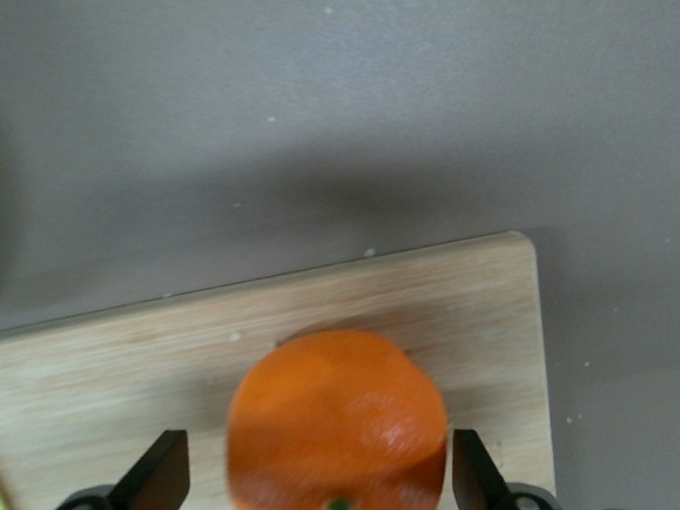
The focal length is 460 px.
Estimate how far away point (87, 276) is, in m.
0.18
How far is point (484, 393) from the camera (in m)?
0.18
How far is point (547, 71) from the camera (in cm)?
16.1
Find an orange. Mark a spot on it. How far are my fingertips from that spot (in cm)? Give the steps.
Where the fingertips would meet: at (321, 440), depth ~ 16.4 cm
Orange: at (337, 440), depth ~ 12.6 cm
Ahead = object depth - fingertip depth = 12.6 - 16.4 = -3.8 cm
Right of the fingertips ~ 0.7 cm
Down from the fingertips ~ -1.5 cm
Distance = sqrt(ahead**2 + right**2 + down**2) = sqrt((-3.8)**2 + 0.7**2 + (-1.5)**2) = 4.1 cm
